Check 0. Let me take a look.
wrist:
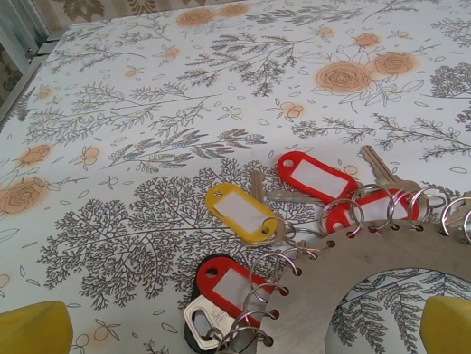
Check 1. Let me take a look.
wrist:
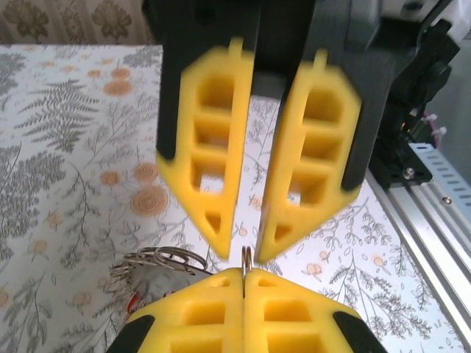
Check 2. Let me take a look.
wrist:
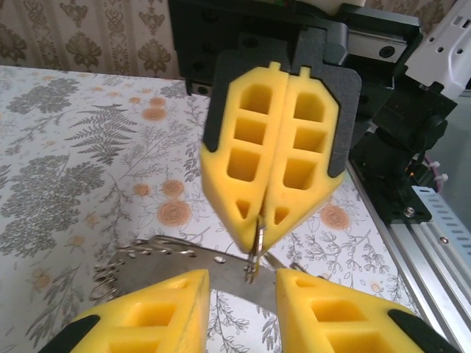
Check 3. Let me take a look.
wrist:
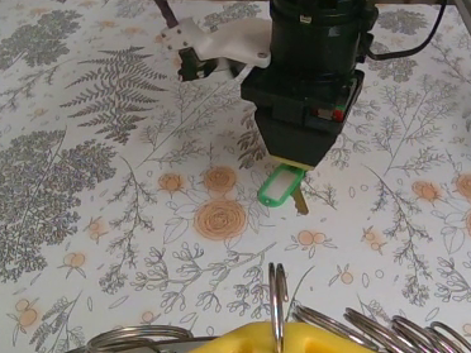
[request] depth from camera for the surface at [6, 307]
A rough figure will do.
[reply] 13 inches
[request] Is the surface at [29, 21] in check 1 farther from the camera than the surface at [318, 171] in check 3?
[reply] Yes
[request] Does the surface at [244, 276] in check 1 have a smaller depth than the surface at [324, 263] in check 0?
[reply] Yes
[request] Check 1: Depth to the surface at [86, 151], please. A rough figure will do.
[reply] 13 inches
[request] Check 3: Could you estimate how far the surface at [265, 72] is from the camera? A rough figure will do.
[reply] 12 inches
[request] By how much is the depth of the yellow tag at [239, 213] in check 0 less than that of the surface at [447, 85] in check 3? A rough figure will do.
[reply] 11 inches
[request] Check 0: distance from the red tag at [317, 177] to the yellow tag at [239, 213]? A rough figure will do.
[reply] 2 inches
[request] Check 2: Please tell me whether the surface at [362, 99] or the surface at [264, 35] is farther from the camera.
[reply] The surface at [362, 99]
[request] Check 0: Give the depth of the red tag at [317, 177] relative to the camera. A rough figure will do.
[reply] 8 inches
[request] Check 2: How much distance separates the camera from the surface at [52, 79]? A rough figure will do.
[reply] 21 inches
